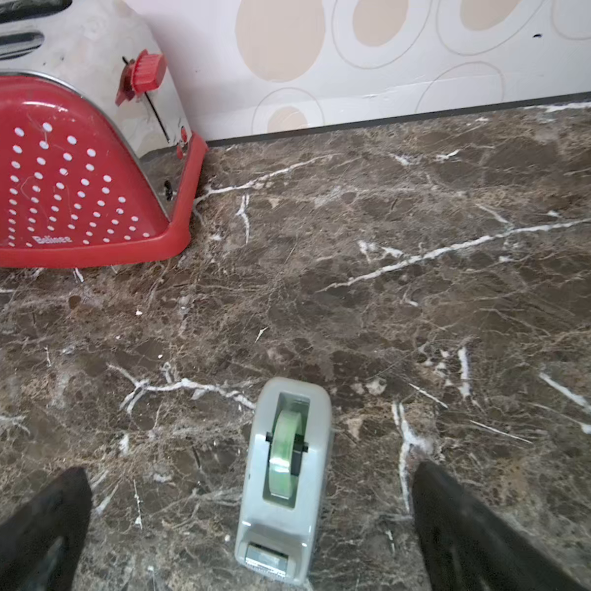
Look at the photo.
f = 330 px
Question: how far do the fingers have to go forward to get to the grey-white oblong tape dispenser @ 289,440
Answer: 9.0 centimeters.

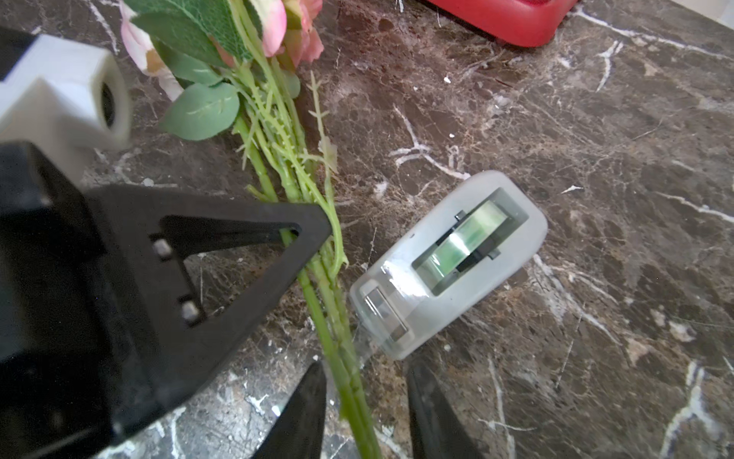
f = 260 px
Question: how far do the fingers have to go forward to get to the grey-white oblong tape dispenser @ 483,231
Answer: 5.1 centimeters.

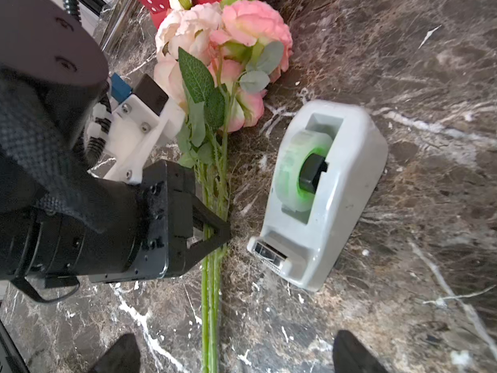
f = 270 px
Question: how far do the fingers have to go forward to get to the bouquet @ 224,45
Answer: 19.5 centimeters.

